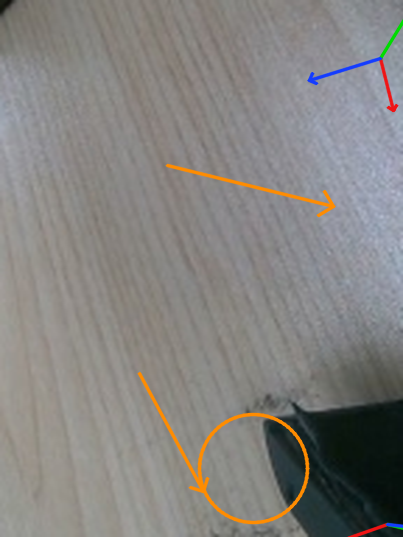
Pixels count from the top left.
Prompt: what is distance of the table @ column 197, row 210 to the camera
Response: 11.4 cm, roughly.

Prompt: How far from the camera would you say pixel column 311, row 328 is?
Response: Roughly 10.5 cm.

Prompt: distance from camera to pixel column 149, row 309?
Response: It's about 12.2 cm away.

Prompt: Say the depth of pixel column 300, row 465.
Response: Depth: 7.9 cm.

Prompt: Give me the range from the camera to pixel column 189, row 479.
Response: About 12.2 cm from the camera.

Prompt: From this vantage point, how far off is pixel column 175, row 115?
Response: That's 11.3 cm.

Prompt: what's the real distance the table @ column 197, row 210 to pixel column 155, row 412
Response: roughly 4.0 cm

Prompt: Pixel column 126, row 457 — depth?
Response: The camera is 12.9 cm from pixel column 126, row 457.

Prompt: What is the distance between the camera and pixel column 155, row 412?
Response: 12.4 cm, roughly.

